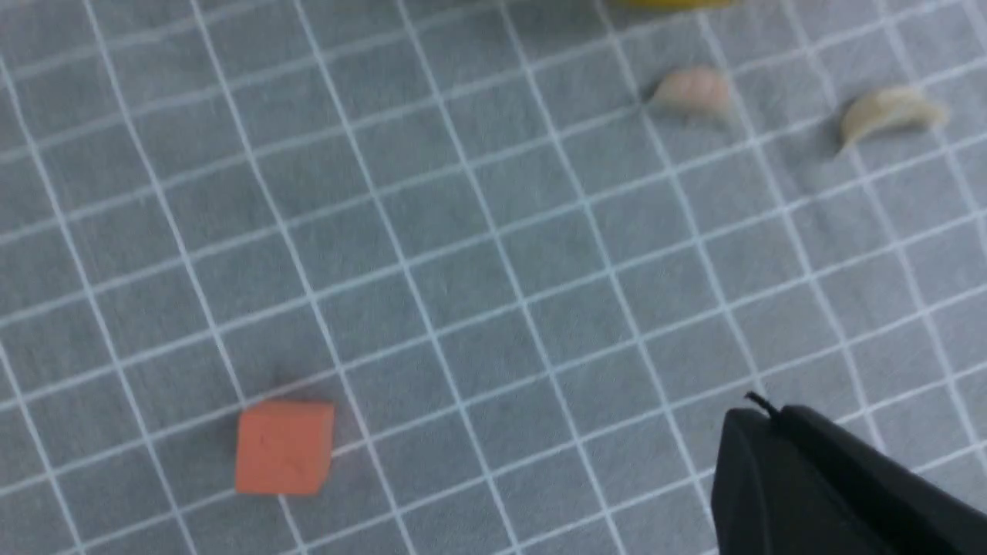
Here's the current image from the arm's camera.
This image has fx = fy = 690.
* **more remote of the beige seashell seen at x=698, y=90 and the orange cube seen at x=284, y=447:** the beige seashell
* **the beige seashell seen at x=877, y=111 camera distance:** 0.366 m
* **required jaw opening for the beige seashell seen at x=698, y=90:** 0.025 m
